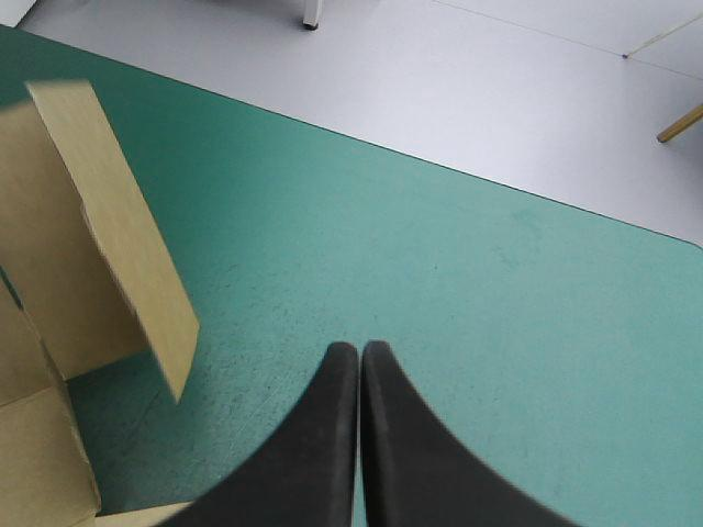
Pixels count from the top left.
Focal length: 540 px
Query: is the spot at pixel <421, 30> behind the spot at pixel <141, 63> depth-wise
Format: JSON
Result: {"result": true}
Query: I'd like the distance from the camera to the spot at pixel <393, 400>. [centimeters] Format: JSON
Result: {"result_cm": 9}
Query: How far does the camera sit from the spot at pixel <308, 325>? [centimeters] Format: JSON
Result: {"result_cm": 50}
Query: What is the distance between the camera and the spot at pixel <665, 23>? [centimeters] Format: JSON
Result: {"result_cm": 239}
Query: how far away is the spot at pixel <379, 49> from the camera in this shot
[centimeters] Format: JSON
Result: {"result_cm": 196}
Query: What's the depth of the spot at pixel <476, 169> in this frame? [centimeters] Format: JSON
Result: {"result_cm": 171}
Query: Next, the distance between the spot at pixel <379, 49> and the spot at pixel <308, 325>. [centimeters] Format: JSON
Result: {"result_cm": 165}
